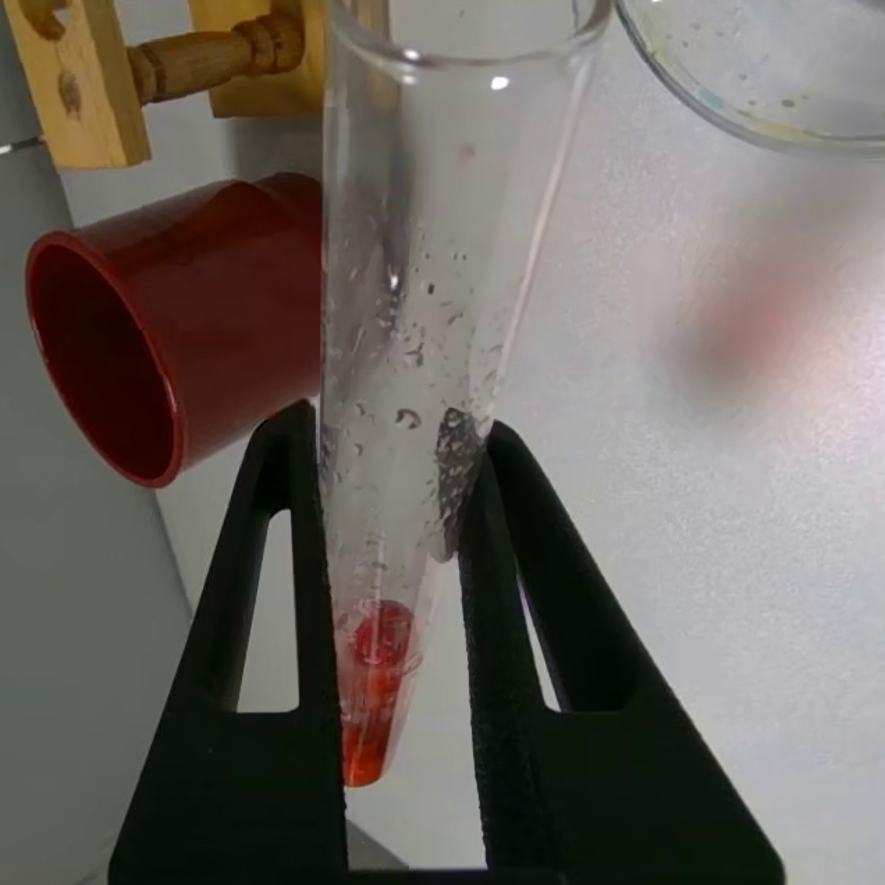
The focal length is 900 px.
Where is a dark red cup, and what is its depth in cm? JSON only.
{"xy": [174, 291], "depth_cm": 24.4}
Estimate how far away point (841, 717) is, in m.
0.239
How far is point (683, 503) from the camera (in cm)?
24.7
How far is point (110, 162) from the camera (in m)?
0.218
